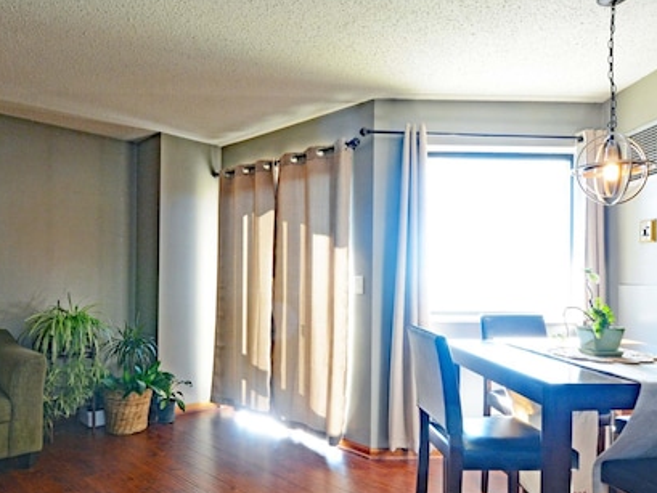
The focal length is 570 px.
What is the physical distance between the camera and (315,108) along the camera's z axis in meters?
4.07

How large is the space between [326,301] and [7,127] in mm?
2637

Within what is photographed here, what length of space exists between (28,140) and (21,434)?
2.18 metres

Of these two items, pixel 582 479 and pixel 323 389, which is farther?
pixel 323 389

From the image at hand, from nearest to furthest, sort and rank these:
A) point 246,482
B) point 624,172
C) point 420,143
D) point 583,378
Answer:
point 583,378 < point 624,172 < point 246,482 < point 420,143

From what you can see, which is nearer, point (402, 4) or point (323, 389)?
point (402, 4)

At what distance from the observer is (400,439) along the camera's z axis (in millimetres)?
3585

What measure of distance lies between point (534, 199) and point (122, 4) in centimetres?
287

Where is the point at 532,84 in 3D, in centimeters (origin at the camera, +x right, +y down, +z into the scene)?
(126, -100, 358)

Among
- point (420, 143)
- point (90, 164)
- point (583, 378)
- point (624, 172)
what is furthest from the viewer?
point (90, 164)

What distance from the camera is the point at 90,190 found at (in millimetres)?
4601

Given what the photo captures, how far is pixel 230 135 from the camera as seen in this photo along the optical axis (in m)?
4.76

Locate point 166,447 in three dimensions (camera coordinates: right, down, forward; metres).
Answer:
(-1.09, 1.35, 3.75)

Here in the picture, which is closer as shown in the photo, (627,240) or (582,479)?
(582,479)

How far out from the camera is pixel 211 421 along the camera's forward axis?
4.42m

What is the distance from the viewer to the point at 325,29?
2839 mm

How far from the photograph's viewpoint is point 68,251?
4.43m

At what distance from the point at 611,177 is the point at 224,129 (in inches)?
119

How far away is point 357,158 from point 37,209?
2429mm

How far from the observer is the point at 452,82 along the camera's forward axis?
357 centimetres

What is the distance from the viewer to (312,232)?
4.06 m

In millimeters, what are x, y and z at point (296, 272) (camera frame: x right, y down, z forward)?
(-237, 193, 4186)

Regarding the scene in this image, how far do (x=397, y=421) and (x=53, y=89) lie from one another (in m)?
3.03
